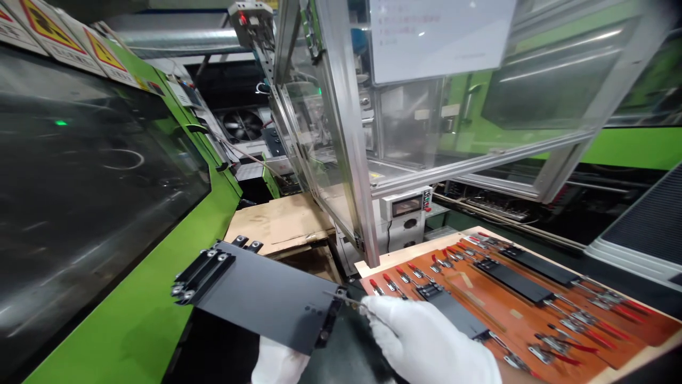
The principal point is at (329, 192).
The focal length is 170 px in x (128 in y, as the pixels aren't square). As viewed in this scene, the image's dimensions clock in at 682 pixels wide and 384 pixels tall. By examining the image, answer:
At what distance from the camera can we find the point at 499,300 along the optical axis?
0.63 meters

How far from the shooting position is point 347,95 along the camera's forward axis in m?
0.21

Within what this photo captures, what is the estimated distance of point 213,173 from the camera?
3.441 feet

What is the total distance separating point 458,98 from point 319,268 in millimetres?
2181

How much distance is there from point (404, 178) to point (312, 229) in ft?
1.81

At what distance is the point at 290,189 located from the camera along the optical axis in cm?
354.5

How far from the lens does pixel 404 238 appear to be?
1.25 metres

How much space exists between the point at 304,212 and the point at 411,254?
618 millimetres

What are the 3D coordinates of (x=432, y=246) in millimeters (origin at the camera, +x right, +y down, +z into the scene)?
(544, 377, 891)

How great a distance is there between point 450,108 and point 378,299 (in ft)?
3.17

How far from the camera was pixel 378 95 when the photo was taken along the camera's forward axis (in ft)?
3.57

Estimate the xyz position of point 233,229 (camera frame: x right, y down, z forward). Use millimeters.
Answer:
(-506, 256, 891)

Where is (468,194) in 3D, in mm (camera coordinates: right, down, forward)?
(1603, 25, 1940)

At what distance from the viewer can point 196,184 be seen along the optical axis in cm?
124.2

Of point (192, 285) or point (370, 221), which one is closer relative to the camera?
point (192, 285)

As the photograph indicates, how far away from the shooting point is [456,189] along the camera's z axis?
203.4 cm

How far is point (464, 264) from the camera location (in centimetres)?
75.9

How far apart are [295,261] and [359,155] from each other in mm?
1445

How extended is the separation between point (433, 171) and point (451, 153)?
1.86m
